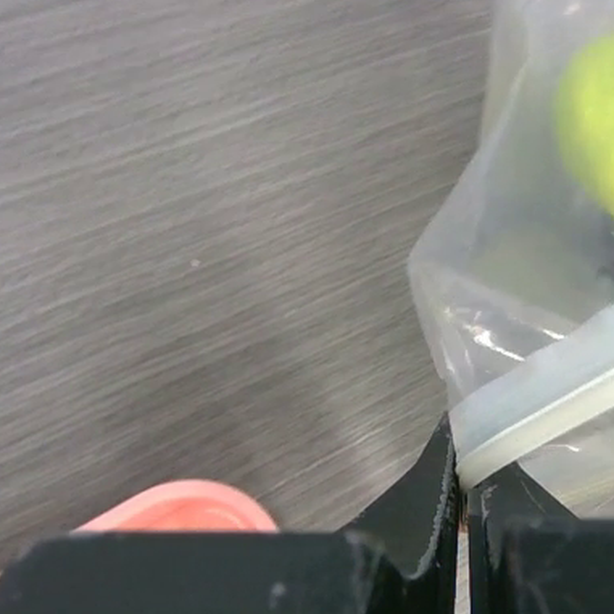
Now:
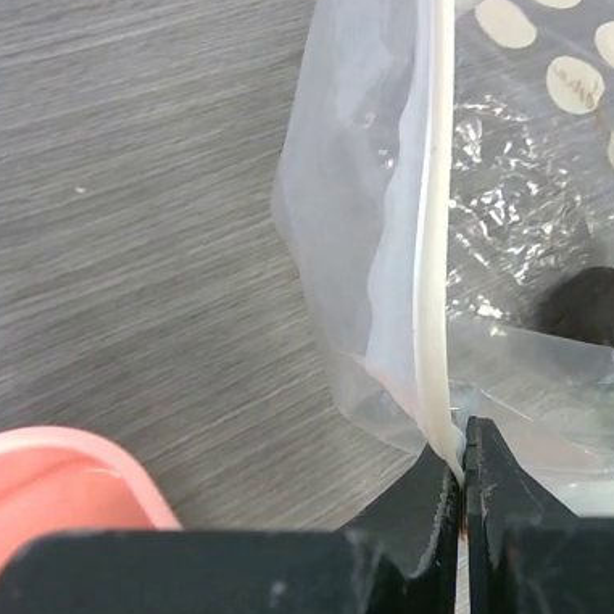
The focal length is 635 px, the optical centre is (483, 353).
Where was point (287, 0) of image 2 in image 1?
[368, 86]
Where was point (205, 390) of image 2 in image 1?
[300, 438]
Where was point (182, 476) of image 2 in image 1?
[282, 516]
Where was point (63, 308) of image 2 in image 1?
[181, 367]
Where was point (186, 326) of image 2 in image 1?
[283, 381]
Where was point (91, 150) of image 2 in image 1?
[203, 228]
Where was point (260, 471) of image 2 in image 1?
[348, 511]
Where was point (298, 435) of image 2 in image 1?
[382, 478]
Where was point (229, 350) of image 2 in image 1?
[321, 402]
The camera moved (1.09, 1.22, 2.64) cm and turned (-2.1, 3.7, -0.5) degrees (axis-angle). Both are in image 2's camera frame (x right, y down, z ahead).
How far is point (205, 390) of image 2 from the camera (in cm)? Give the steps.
In image 1: (300, 438)
Lens distortion: small
With the camera's turn undone = (300, 438) rotated by (2.1, -3.7, 0.5) degrees = (255, 414)
Parallax in x = 255 - 205 = 50 px
Pixels from centre = 255 - 483 = -228 px
Depth = (focal length * move right - pixels from centre * move ahead) / parallax = (635 * 1.09 - (-228) * 2.64) / 50 = (692.15 - (-601.92)) / 50 = 1294.07 / 50 = 25.9 cm
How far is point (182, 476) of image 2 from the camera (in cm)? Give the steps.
In image 1: (282, 516)
Lens distortion: small
With the camera's turn undone = (282, 516) rotated by (2.1, -3.7, 0.5) degrees = (237, 493)
Parallax in x = 237 - 182 = 55 px
Pixels from centre = 237 - 483 = -246 px
Depth = (focal length * move right - pixels from centre * move ahead) / parallax = (635 * 1.09 - (-246) * 2.64) / 55 = (692.15 - (-649.44)) / 55 = 1341.59 / 55 = 24.4 cm
